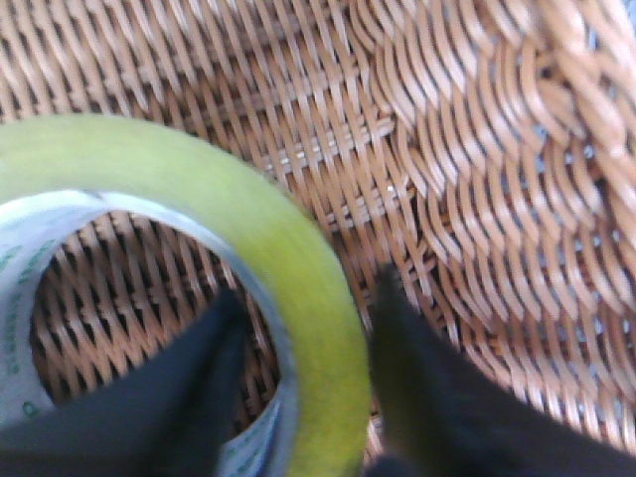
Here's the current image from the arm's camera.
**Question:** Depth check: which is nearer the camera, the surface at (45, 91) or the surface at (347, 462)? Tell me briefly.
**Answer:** Closer: the surface at (347, 462)

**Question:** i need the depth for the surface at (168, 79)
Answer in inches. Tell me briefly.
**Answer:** It's roughly 6.0in from the lens.

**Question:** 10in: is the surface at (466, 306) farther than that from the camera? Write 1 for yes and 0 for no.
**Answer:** 0

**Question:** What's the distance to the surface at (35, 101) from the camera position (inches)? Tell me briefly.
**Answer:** Approximately 6.0in.

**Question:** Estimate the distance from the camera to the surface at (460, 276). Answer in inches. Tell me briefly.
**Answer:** It's about 5.6in away.

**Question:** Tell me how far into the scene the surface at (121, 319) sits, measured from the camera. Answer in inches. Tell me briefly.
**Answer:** Somewhere near 6.1in.

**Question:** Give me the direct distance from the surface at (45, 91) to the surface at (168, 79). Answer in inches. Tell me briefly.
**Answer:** Around 1.5in.

